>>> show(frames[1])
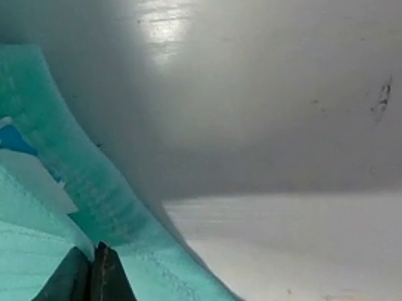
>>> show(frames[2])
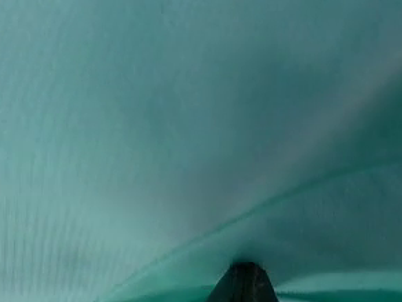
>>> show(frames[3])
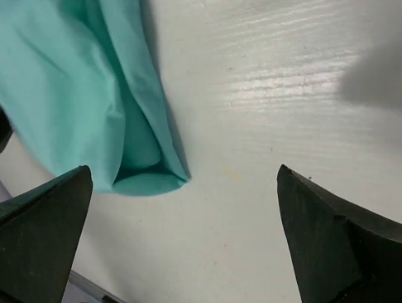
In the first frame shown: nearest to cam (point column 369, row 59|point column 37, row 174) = point column 369, row 59
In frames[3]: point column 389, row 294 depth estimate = 66 millimeters
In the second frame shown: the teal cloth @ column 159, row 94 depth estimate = 117 millimeters
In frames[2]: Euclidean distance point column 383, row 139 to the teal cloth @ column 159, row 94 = 52 millimeters
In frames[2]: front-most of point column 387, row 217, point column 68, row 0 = point column 68, row 0
